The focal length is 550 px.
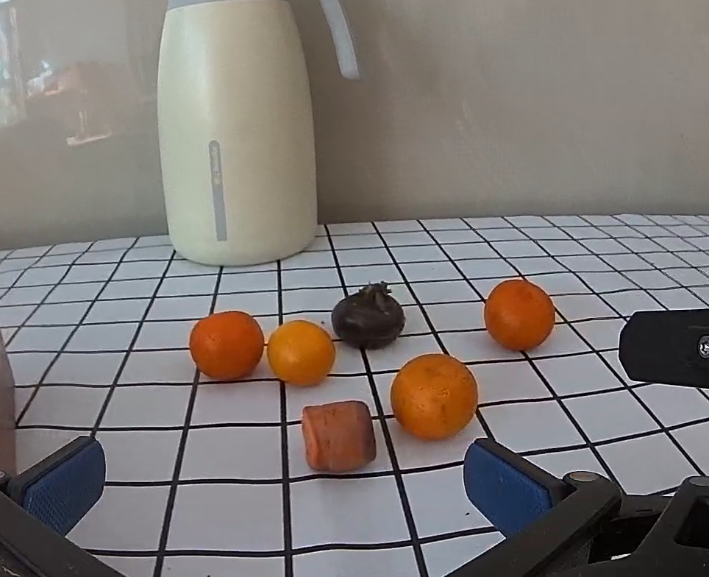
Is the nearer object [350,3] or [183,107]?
[183,107]

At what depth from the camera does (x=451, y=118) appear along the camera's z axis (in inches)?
22.20

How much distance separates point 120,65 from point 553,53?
0.466 meters

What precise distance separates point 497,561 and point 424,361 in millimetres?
179

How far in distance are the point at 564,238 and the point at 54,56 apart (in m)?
0.557

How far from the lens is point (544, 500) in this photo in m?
0.098

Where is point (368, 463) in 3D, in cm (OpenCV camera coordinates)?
(0.7, 7.6, 23.3)

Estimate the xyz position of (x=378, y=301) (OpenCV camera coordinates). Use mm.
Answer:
(14, 8, 324)

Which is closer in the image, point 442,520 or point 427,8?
point 442,520

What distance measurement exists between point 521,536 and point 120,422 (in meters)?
0.232

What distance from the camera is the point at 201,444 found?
0.242 metres

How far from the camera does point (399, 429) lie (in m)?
0.255

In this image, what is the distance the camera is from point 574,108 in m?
0.574

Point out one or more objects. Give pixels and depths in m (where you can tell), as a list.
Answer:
- dark shrivelled fruit (367, 320): 0.318 m
- checked table (616, 272): 0.438 m
- shallow box (3, 390)
- large orange (433, 396): 0.234 m
- orange chunk (337, 436): 0.214 m

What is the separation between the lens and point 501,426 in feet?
0.836

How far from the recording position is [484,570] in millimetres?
68

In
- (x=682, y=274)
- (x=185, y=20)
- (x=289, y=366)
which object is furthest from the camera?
(x=682, y=274)

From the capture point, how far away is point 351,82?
1.764ft
